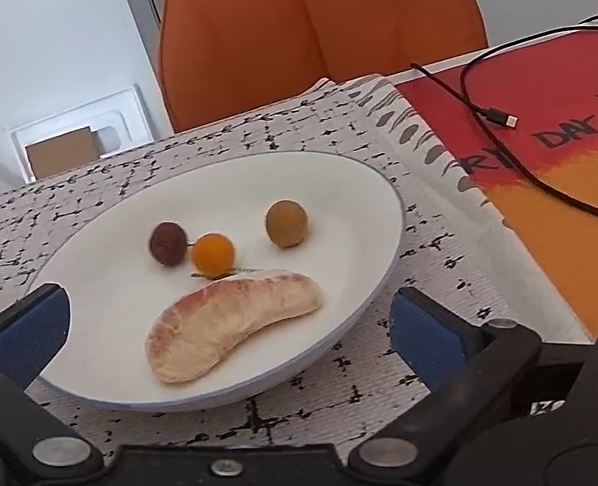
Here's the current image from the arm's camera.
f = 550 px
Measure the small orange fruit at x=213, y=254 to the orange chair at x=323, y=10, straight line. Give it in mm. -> Close to 595 mm.
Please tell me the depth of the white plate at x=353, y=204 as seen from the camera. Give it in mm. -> 304 mm.
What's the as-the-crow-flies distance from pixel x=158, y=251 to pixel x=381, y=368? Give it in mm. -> 154 mm or so.
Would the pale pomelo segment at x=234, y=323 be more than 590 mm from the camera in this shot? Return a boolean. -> False
